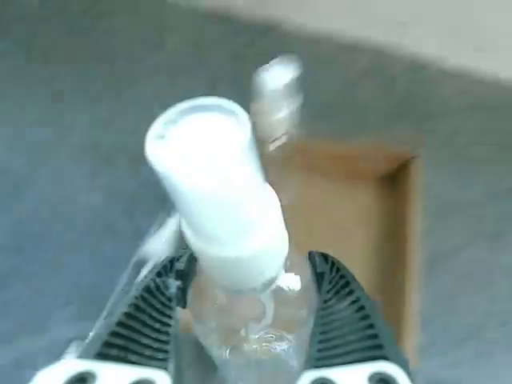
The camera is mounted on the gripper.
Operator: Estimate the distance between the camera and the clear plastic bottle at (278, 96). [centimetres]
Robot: 20
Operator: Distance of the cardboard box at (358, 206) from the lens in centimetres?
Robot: 31
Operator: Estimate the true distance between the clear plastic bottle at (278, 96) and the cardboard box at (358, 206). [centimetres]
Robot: 15
